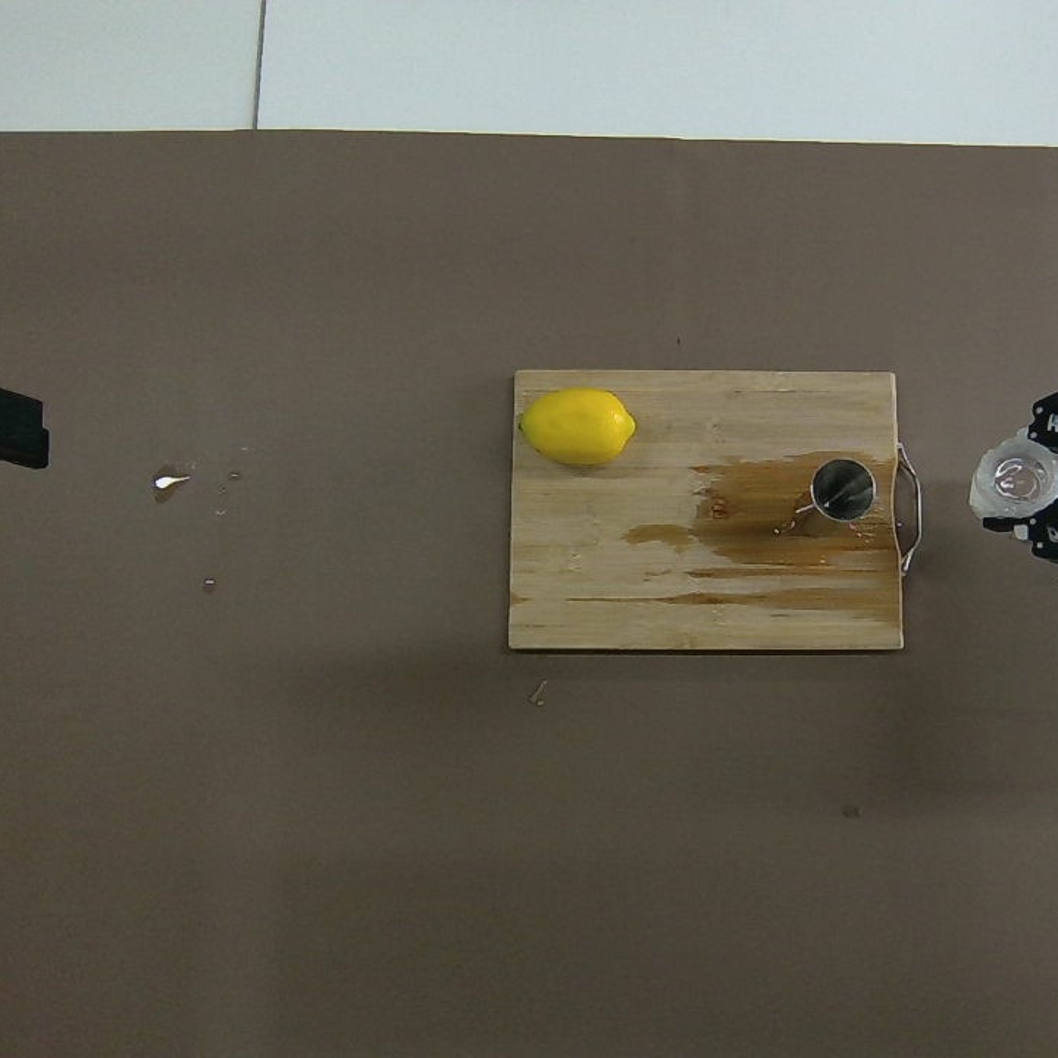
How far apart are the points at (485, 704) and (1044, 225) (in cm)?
66.3
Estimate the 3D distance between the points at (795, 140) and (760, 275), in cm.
13.5
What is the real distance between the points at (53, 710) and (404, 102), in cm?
61.9
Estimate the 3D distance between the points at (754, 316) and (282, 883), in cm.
63.1
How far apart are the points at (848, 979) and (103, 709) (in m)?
0.664
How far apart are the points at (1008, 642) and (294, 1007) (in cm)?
66.7
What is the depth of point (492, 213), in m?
0.925
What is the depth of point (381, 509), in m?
0.882
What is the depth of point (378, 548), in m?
0.881
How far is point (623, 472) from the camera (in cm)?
87.1
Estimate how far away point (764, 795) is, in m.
0.851
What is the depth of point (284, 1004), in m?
0.821
